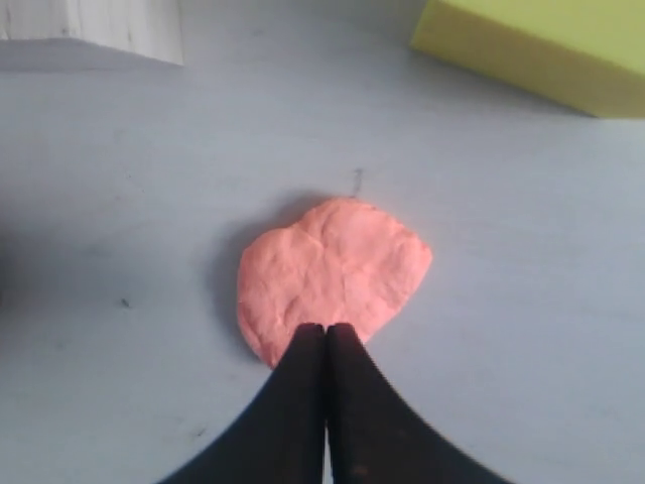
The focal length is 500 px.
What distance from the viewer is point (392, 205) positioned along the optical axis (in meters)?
0.153

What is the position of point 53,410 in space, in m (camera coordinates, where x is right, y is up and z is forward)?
(-0.096, -0.068, 0.180)

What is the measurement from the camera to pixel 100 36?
10.2 cm

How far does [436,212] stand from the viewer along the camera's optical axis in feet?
0.501

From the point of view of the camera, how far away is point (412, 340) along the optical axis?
16.2 centimetres

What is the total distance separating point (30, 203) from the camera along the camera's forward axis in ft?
0.539

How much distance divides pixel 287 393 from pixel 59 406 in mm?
135

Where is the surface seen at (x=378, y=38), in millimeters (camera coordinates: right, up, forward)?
(17, 53, 145)

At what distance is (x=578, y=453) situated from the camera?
0.165 metres

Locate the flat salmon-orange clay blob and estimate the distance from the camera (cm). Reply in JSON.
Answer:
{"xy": [339, 268], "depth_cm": 14.9}

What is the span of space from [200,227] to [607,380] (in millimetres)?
138

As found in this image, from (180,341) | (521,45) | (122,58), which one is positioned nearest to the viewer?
(521,45)

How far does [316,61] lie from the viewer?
5.81 inches

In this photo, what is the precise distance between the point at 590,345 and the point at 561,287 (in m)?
0.021

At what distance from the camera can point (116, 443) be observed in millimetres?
181

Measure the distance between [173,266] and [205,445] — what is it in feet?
0.219

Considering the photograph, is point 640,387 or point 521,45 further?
point 640,387

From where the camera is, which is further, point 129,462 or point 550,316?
point 129,462
